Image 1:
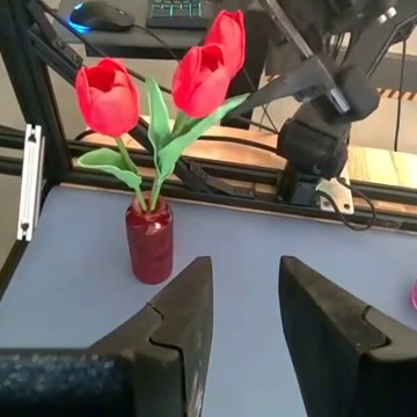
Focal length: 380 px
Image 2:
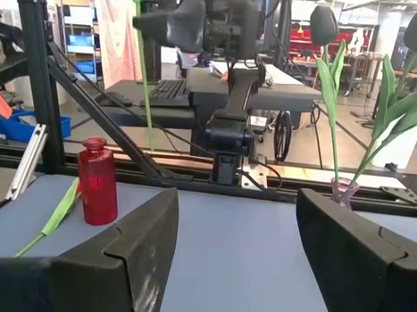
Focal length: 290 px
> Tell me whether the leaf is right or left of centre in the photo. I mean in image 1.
left
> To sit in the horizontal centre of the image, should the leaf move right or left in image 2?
left
